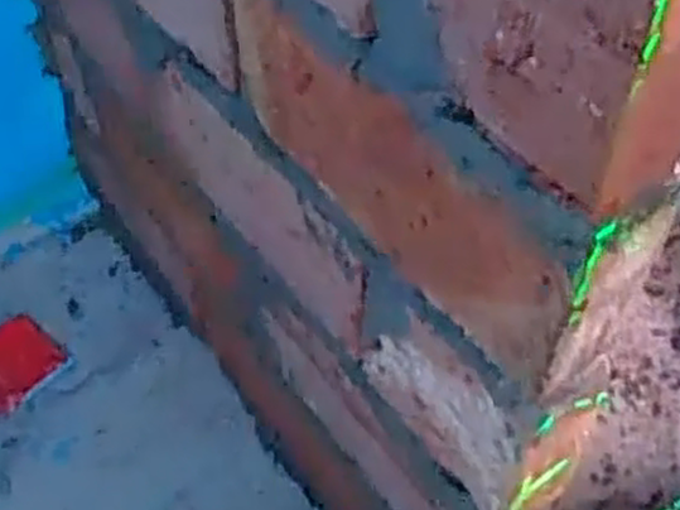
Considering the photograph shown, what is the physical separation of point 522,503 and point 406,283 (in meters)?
0.118

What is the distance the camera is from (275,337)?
2.082ft

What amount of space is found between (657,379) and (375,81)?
519 mm

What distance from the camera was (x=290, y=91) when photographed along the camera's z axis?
437 millimetres

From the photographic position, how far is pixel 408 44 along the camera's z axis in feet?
1.106

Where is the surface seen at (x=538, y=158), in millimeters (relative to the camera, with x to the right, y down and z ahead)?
(63, -31, 309)

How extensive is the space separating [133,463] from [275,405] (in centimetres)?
13.4

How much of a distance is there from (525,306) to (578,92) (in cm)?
10.4

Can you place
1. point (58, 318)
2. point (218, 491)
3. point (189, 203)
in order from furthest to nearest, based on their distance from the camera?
point (58, 318)
point (218, 491)
point (189, 203)

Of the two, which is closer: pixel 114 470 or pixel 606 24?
pixel 606 24

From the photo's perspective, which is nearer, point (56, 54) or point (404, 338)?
point (404, 338)

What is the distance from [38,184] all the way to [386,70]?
2.020ft

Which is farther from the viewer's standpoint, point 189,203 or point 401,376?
point 189,203

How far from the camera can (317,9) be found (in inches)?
14.86

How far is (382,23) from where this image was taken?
0.343m

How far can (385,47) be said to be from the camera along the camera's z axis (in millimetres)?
351

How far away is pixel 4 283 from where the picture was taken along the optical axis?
2.773 feet

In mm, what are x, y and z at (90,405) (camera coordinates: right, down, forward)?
(-209, 125, 781)

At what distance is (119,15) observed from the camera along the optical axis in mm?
600

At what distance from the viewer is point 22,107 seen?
32.66 inches

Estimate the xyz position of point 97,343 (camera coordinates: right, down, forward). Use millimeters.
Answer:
(-214, 78, 819)

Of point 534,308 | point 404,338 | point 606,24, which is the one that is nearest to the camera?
point 606,24

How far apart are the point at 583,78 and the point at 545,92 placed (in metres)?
0.018
